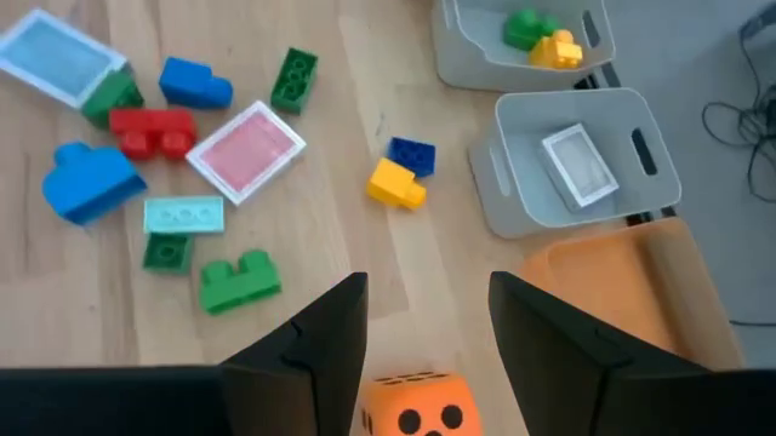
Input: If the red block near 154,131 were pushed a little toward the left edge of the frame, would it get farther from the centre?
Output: yes
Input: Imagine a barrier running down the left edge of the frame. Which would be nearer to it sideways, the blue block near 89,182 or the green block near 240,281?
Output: the blue block
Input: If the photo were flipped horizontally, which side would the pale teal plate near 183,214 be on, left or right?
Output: right
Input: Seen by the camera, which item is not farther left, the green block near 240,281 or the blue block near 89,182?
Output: the green block
